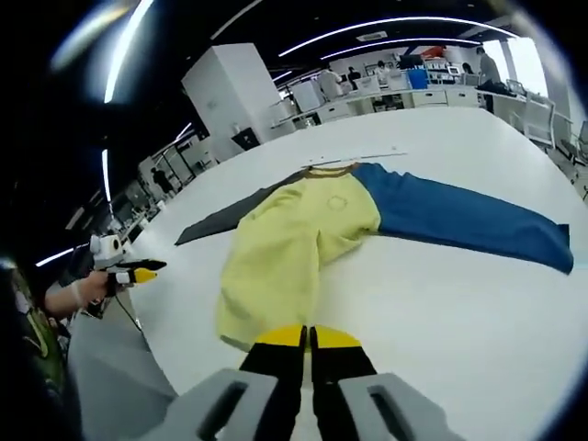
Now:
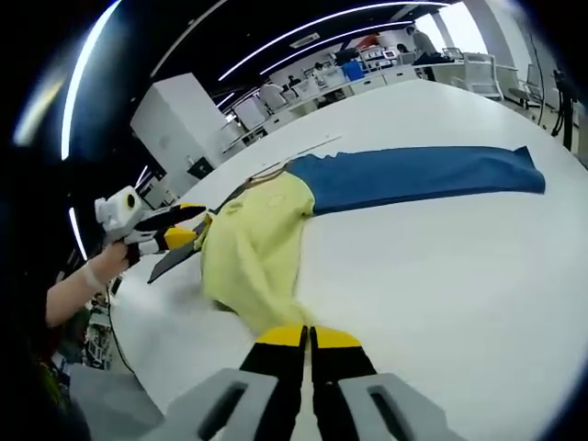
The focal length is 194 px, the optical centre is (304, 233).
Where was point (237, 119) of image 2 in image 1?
[291, 98]
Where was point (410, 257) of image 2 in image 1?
[454, 302]
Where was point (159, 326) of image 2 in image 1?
[183, 295]
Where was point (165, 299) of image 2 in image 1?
[192, 266]
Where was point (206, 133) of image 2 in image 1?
[257, 105]
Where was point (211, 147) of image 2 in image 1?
[260, 120]
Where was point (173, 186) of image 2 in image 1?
[213, 148]
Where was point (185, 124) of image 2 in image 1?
[238, 92]
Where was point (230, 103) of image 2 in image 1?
[285, 80]
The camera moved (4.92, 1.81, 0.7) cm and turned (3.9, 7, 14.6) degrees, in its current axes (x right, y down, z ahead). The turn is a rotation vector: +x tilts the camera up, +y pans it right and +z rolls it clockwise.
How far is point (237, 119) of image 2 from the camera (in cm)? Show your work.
In image 1: (291, 98)
Lens distortion: too large to triangulate
Depth ≈ 220.9 cm
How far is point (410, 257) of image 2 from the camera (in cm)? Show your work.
In image 1: (454, 302)
Lens distortion: too large to triangulate
Depth ≈ 13.3 cm
